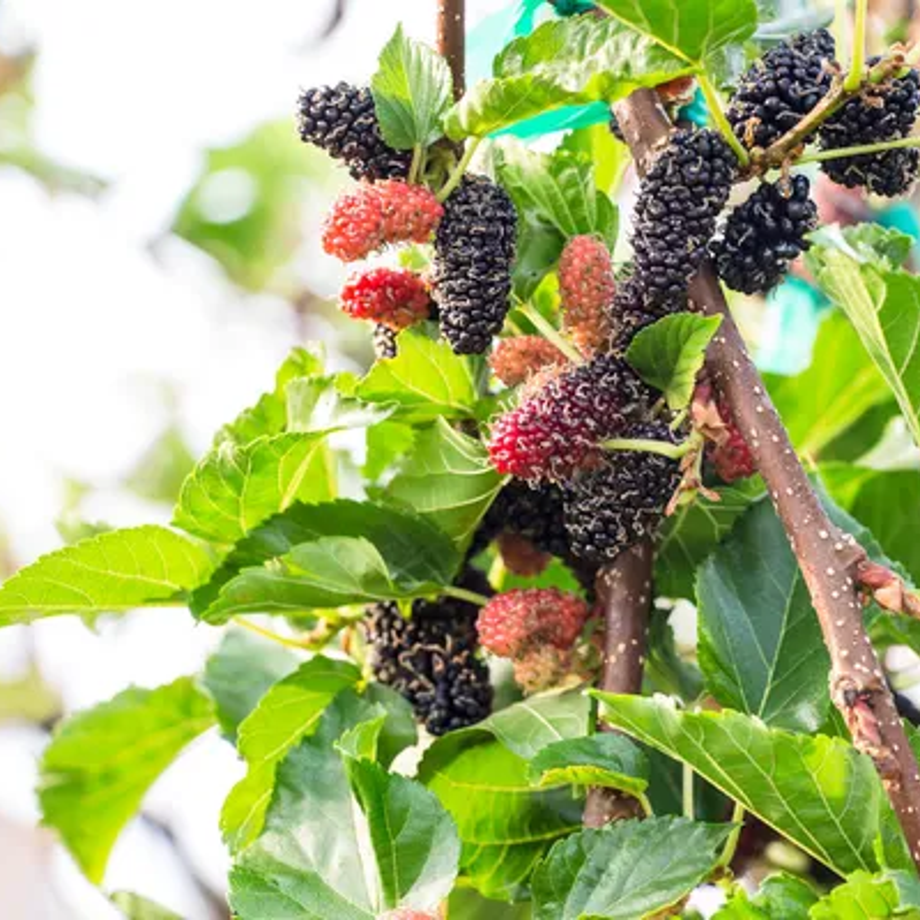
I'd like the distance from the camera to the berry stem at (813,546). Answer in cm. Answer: approx. 40.0 centimetres
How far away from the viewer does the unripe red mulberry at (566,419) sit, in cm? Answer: approx. 41.0 centimetres
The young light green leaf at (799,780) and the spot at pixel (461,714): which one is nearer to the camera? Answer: the young light green leaf at (799,780)
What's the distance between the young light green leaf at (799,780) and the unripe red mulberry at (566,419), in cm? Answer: approx. 7.2 centimetres
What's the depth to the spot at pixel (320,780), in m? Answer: approx. 0.422 metres
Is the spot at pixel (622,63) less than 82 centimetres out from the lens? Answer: yes
